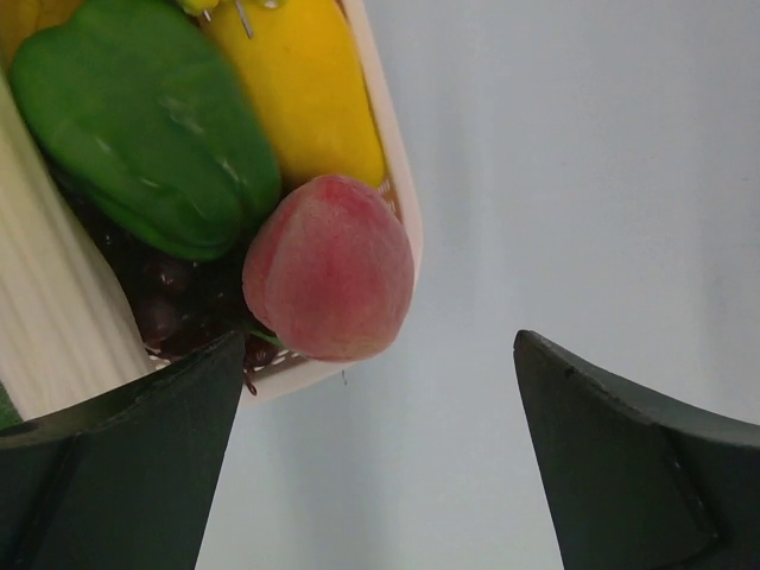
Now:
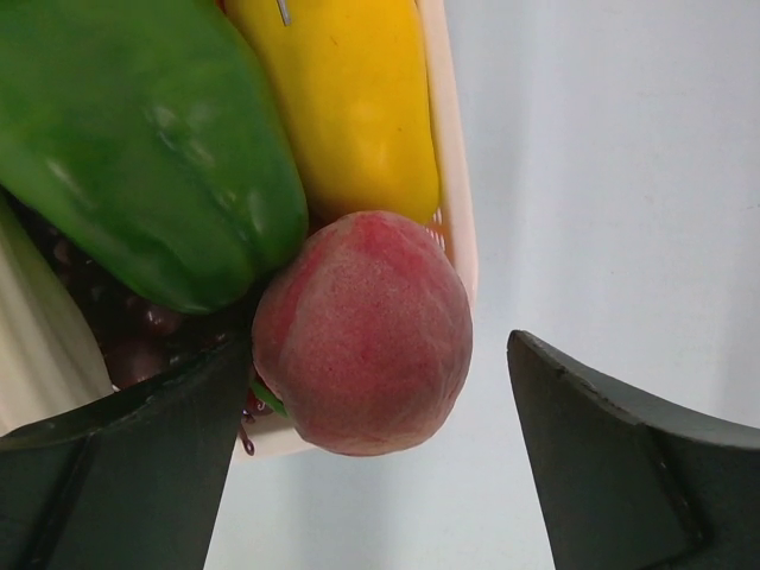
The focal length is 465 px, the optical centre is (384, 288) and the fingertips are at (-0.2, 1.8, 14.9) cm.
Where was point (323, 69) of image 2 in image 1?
[281, 70]
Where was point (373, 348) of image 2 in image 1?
[335, 268]
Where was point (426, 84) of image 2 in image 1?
[362, 80]
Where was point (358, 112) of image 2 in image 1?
[310, 101]
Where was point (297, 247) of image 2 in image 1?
[275, 203]
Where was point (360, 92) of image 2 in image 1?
[310, 86]
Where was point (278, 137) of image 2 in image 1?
[253, 118]
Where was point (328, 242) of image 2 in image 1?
[298, 198]
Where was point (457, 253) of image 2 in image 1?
[404, 214]
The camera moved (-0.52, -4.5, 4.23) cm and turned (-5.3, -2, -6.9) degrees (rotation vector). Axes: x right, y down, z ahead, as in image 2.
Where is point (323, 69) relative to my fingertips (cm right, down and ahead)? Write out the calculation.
Match in image 1: (281, 70)
Lens distortion: small
Corrected for the turn = (281, 70) rotated by (5.3, 2, 6.9) degrees = (324, 6)
Parallax in y = 6 - 69 = -63 px
Pixels from centre = 6 - 288 = -282 px
Depth = (focal length * move down - pixels from centre * move ahead) / parallax = (465 * (-4.5) - (-282) * 4.23) / (-63) = (-2092.5 - (-1192.86)) / (-63) = -899.64 / (-63) = 14.3 cm
Right of the camera = (x - centre x) * depth / focal length = (323 - 384) * 14.3 / 465 = -1.9 cm
Down from the camera = (y - centre y) * depth / focal length = (69 - 288) * 14.3 / 465 = -6.7 cm
Offset = (right, down, depth) - fingertips = (-1.9, -6.7, 14.3) - (-0.2, 1.8, 14.9) = (-1.7, -8.5, -0.6) cm
If I closed now, would that point be between the fingertips? no
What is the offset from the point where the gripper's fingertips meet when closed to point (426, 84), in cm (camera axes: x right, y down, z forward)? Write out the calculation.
Match in image 1: (362, 80)
Lens distortion: small
Corrected for the turn = (362, 80) rotated by (5.3, 2, 6.9) degrees = (407, 26)
Parallax in y = 26 - 84 = -58 px
Pixels from centre = 26 - 288 = -262 px
Depth = (focal length * move down - pixels from centre * move ahead) / parallax = (465 * (-4.5) - (-262) * 4.23) / (-58) = (-2092.5 - (-1108.26)) / (-58) = -984.24 / (-58) = 17.0 cm
Right of the camera = (x - centre x) * depth / focal length = (426 - 384) * 17.0 / 465 = 1.5 cm
Down from the camera = (y - centre y) * depth / focal length = (84 - 288) * 17.0 / 465 = -7.5 cm
Offset = (right, down, depth) - fingertips = (1.5, -7.5, 17.0) - (-0.2, 1.8, 14.9) = (1.7, -9.3, 2.1) cm
If I closed now, would that point be between the fingertips? no
